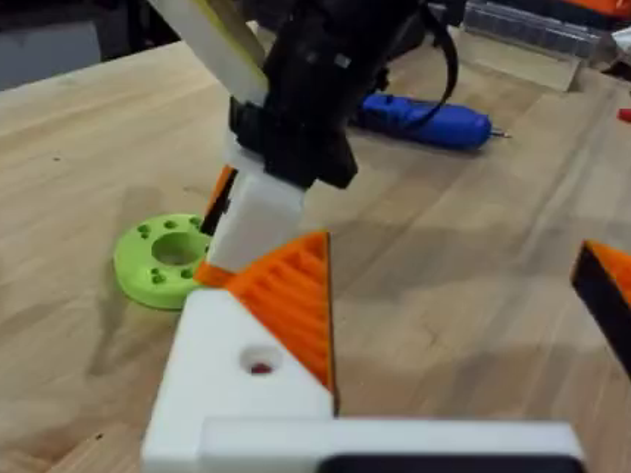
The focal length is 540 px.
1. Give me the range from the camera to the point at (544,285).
0.441 metres
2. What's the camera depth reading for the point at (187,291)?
0.364 metres
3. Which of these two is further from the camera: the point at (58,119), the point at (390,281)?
the point at (58,119)
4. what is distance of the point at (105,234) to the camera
0.431 metres
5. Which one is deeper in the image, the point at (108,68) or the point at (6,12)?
the point at (6,12)
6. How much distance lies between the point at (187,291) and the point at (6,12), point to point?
1.511 metres
